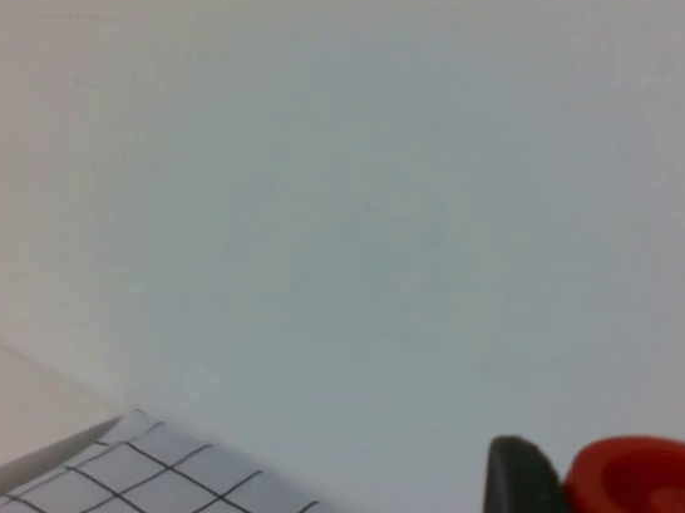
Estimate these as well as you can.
Prompt: At which pixel can you see a white wall, and how far away, in centimeters?
Response: (306, 159), 37.8 cm

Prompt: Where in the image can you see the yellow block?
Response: no yellow block in this image

Prompt: Is the point at (187, 74) more than 64 cm from where the picture was taken? Yes or no?
Response: no

